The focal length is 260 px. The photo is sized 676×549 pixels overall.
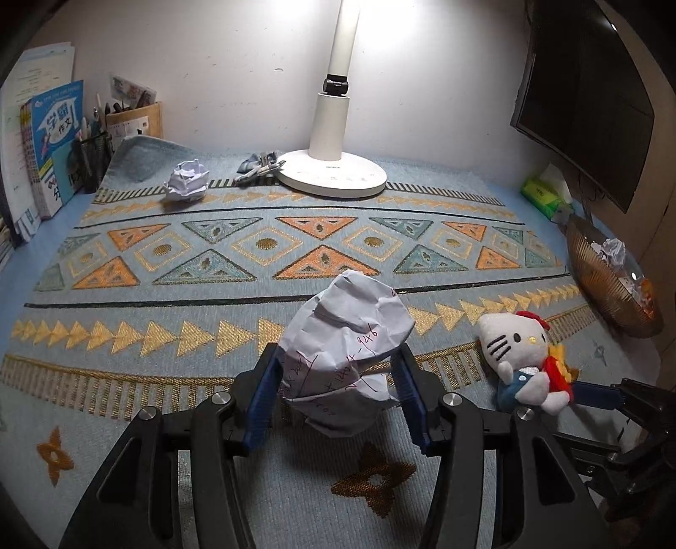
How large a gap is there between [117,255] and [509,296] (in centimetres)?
38.3

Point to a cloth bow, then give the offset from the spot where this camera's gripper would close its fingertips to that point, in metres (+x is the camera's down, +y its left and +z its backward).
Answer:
(257, 165), offset (-0.188, 0.103, -0.178)

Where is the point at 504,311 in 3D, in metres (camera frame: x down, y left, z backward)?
(0.027, -0.154, -0.199)

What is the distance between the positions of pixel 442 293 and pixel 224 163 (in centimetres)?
34.8

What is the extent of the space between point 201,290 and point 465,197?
1.340 ft

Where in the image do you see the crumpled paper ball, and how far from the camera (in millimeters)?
(344, 355), 86 millimeters

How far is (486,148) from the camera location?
1.437ft

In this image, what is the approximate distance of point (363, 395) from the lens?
0.085 metres

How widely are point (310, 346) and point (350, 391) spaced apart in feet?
0.070

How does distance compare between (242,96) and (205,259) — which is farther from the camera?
(242,96)

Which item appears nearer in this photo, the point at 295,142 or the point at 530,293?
the point at 530,293

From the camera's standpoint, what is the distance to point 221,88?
290 mm

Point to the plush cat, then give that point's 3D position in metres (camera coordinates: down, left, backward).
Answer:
[521,358], at (0.049, -0.118, -0.128)

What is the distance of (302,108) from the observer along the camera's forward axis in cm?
34.6

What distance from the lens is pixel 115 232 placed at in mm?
202

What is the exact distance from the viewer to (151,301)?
15.4 centimetres

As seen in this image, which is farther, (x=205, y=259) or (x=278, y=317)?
(x=205, y=259)

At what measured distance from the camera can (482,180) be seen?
493 millimetres

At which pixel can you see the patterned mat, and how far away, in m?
(169, 337), 0.139 m

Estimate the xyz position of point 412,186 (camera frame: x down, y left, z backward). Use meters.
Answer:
(-0.146, -0.119, -0.368)

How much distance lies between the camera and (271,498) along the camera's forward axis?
0.087 meters

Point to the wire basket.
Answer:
(608,279)
